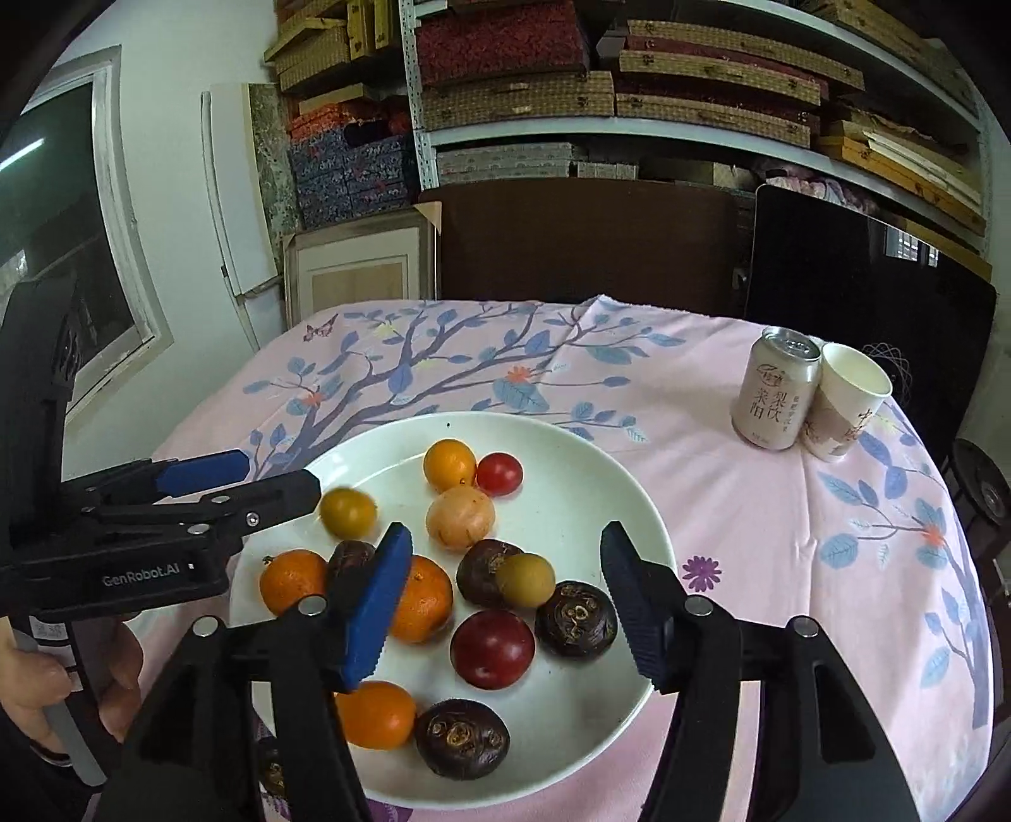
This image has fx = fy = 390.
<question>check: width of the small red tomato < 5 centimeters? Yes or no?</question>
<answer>yes</answer>
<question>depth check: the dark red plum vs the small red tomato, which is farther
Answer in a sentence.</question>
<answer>My answer is the small red tomato.</answer>
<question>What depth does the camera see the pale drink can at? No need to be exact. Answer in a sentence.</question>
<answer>Its depth is about 25 centimeters.</answer>
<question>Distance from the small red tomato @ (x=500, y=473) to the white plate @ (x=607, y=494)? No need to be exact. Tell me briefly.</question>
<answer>Roughly 7 centimeters in a straight line.</answer>
